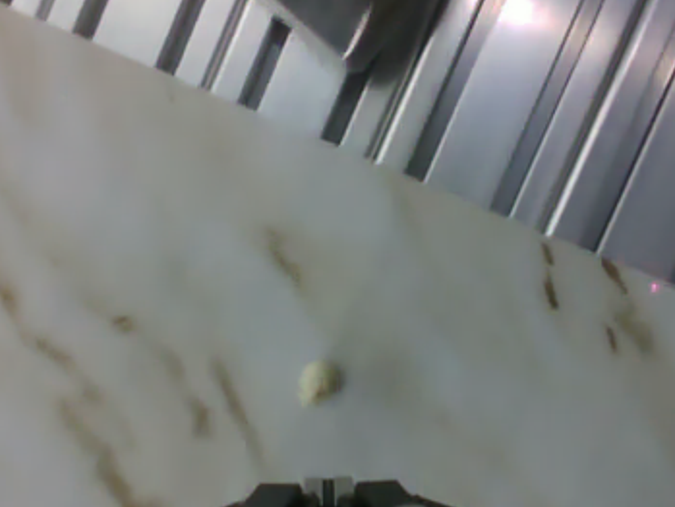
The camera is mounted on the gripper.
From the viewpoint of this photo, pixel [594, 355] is 37.4 centimeters away.
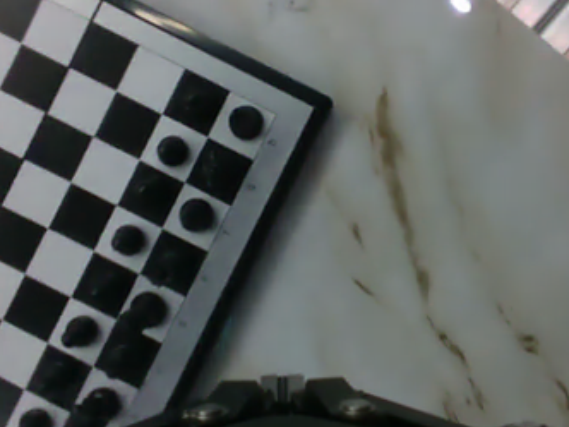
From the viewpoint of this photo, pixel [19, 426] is 34.4 centimeters away.
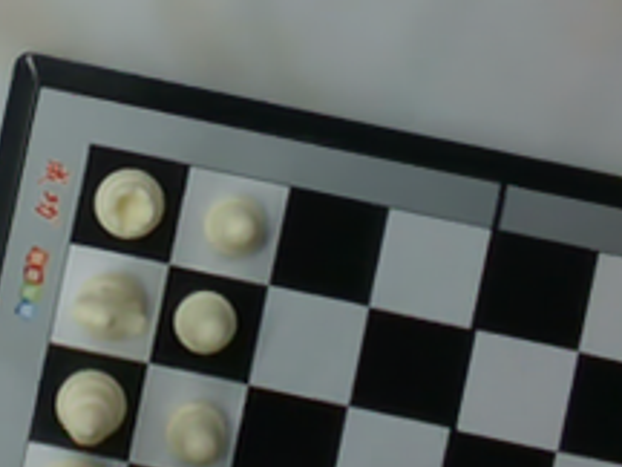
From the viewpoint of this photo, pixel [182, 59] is 29.7 centimeters away.
